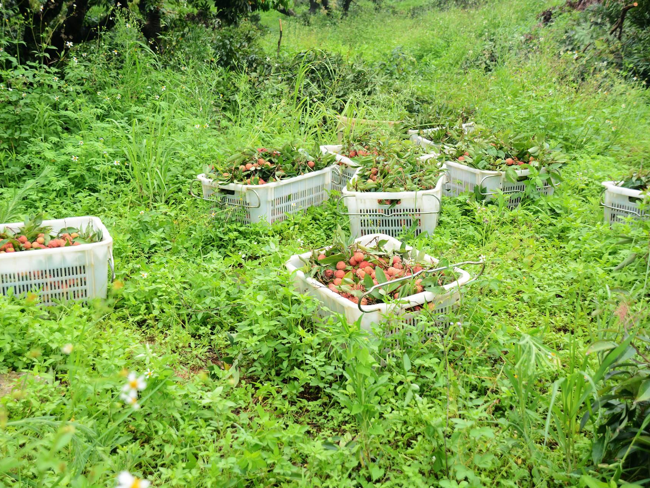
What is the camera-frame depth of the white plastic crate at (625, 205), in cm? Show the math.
Edge pixels: (603, 197), (644, 197)
Physical size across the view ≈ 26.8 cm
Size in the image = 644 - 603 = 41 px
Focal length ≈ 550 px
Distance = focal length * physical size / size in the image = 550 * 26.8 / 41 = 359.5 cm
